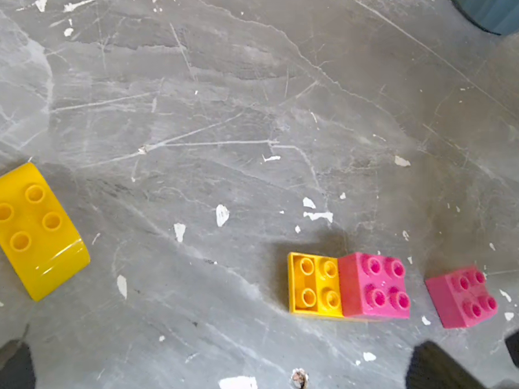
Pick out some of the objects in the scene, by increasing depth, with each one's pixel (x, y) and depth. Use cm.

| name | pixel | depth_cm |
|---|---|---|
| pink toy block | [372, 286] | 21.7 |
| yellow toy block | [314, 281] | 22.9 |
| pink toy block | [461, 298] | 25.4 |

